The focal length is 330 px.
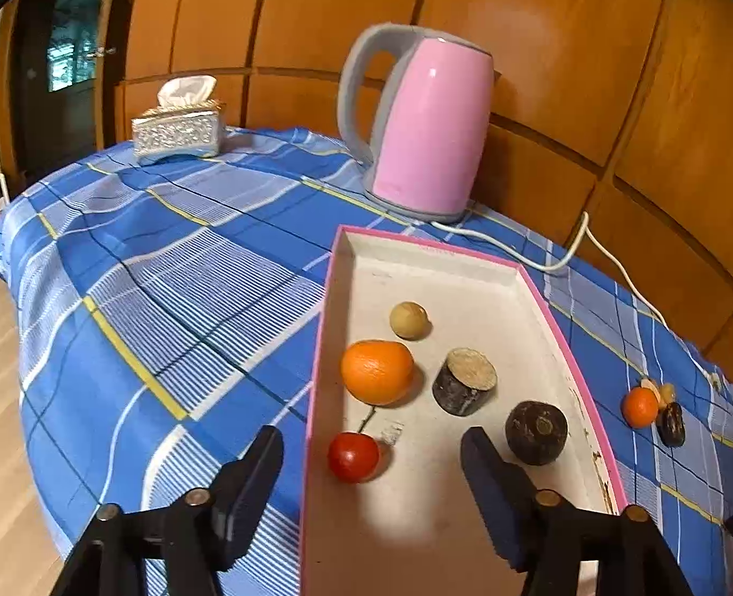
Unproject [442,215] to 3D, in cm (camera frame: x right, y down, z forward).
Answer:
(9.5, -10.6, 40.4)

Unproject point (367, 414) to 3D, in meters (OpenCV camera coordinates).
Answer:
(0.001, 0.067, 0.183)

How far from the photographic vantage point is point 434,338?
9.64 inches

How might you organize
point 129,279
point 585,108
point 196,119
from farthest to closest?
1. point 196,119
2. point 585,108
3. point 129,279

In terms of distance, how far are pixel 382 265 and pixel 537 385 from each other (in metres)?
0.173

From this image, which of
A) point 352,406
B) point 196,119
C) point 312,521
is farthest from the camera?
point 196,119

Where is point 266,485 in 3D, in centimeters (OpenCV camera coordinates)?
(-3.0, 5.4, 8.3)

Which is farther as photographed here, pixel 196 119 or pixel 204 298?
pixel 196 119

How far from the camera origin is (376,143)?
0.378m

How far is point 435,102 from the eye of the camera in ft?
1.051

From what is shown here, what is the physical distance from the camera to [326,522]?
0.128 meters

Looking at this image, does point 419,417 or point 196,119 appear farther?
point 196,119

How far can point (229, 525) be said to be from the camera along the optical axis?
58 millimetres

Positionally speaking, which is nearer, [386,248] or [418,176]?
[386,248]

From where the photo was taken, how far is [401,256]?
30.9 cm

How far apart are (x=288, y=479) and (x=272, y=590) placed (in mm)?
61

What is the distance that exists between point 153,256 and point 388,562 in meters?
0.309

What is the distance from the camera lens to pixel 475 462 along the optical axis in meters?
0.091

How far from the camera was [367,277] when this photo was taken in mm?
290

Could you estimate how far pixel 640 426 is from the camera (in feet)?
0.690

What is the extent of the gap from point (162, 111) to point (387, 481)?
2.129 ft

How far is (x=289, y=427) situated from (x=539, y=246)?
1.449 ft

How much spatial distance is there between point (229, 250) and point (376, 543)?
10.74 inches
